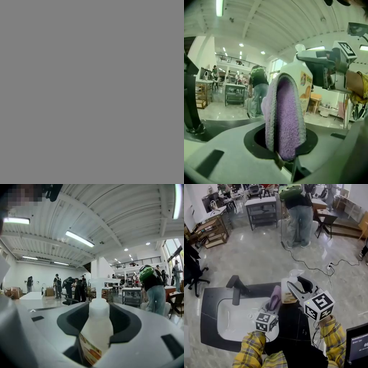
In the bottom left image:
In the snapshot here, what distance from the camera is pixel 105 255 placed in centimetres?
302.1

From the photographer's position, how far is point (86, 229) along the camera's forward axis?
1.62m

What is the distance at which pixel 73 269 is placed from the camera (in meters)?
5.30

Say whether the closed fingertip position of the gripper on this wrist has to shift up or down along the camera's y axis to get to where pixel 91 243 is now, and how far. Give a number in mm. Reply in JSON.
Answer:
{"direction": "up", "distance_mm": 1389}

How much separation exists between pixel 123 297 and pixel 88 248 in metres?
3.02

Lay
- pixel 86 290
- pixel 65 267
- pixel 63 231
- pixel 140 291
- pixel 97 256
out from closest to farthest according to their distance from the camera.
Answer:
pixel 140 291 < pixel 63 231 < pixel 97 256 < pixel 86 290 < pixel 65 267

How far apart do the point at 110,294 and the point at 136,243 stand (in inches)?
109.05

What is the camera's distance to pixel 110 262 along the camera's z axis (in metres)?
5.60

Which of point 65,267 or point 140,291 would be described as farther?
point 65,267

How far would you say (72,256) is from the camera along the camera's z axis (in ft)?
12.44

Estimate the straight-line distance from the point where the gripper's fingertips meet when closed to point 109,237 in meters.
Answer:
2.60

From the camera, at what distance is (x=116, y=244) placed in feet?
7.70

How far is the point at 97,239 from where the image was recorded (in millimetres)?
2154

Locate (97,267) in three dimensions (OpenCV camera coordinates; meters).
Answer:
(0.353, -0.489, 3.237)

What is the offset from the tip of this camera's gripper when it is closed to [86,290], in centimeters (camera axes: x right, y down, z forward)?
(-43.6, 101.1, 391.8)

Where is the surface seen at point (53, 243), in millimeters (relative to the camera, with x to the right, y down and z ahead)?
(-1777, -1473, 2033)

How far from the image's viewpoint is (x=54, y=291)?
3954 mm

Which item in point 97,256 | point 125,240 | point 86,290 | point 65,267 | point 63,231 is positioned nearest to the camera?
point 63,231

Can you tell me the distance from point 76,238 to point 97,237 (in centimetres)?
89.1

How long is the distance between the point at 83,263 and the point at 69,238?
250.1 cm

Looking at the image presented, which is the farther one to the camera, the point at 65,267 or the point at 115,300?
the point at 65,267

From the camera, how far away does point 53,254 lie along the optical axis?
3.23m

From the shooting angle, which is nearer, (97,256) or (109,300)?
(109,300)

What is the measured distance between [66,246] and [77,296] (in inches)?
96.22

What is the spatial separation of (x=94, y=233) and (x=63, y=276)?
171.61 inches

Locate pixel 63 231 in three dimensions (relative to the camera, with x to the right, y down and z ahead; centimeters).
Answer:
(-112.2, -168.5, 164.1)

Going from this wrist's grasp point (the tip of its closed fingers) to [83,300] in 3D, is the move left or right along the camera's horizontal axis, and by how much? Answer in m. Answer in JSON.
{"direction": "left", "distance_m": 0.298}
